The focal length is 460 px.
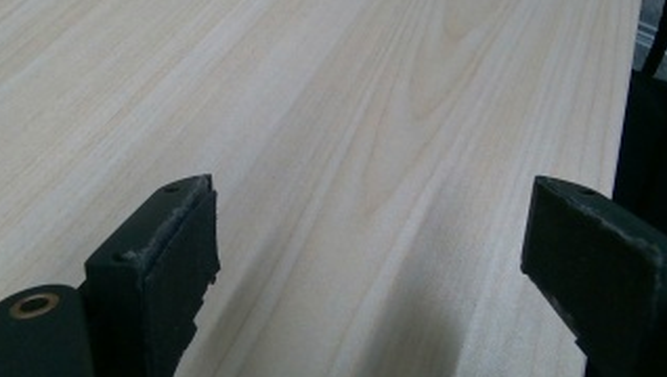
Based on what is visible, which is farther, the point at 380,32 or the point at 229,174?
the point at 380,32

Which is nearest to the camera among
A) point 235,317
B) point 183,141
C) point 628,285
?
point 628,285

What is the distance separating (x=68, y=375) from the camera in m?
0.052

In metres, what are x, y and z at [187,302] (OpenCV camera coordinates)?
(-0.026, 0.020, 0.082)

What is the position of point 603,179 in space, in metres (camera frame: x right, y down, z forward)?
(0.090, -0.003, 0.151)

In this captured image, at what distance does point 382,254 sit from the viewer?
129 millimetres

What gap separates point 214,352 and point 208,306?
0.011 metres

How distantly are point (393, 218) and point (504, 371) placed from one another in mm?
49

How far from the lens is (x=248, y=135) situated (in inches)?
5.56

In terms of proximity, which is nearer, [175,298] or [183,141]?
[175,298]

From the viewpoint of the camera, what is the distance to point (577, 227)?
0.268ft

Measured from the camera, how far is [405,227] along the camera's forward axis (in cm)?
13.3

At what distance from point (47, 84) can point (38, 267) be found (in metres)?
0.060

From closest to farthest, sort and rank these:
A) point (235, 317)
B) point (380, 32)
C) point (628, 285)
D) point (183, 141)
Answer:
point (628, 285) < point (235, 317) < point (183, 141) < point (380, 32)

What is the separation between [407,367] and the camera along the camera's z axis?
0.115 metres

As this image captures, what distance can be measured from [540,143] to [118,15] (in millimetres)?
153

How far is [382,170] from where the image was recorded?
141mm

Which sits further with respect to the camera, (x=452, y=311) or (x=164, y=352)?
(x=452, y=311)

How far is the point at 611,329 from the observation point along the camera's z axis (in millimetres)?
74

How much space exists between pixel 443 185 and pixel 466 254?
23mm

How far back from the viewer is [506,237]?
0.445 ft

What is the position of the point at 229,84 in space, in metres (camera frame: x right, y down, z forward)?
(-0.034, -0.034, 0.150)

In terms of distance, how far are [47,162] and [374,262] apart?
0.097m
